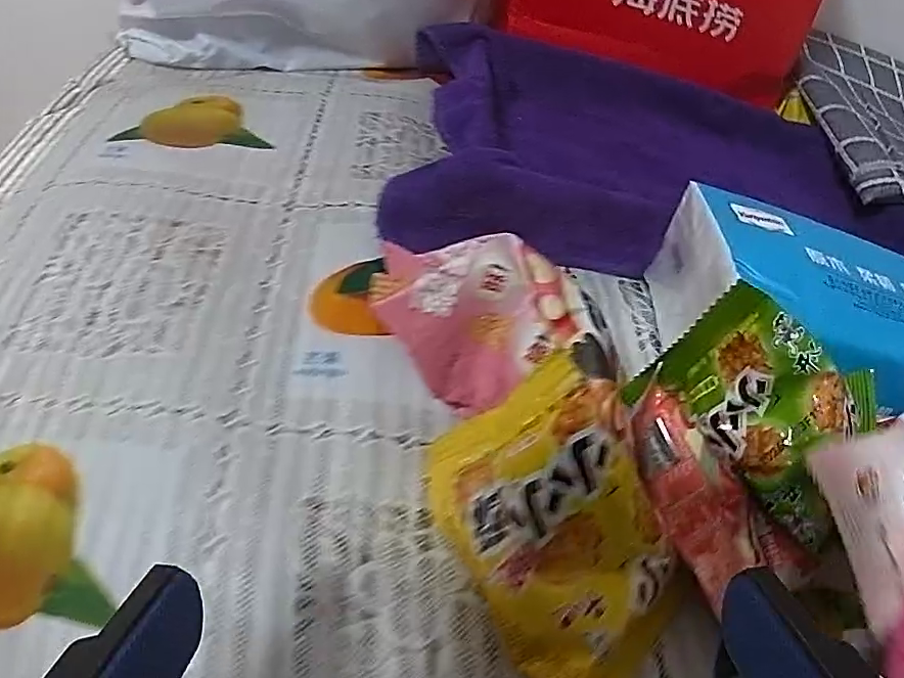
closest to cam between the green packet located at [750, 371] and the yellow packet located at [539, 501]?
It looks like the yellow packet is nearer.
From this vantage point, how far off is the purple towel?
13.4 inches or so.
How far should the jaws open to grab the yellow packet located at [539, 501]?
Close to 1.8 inches.
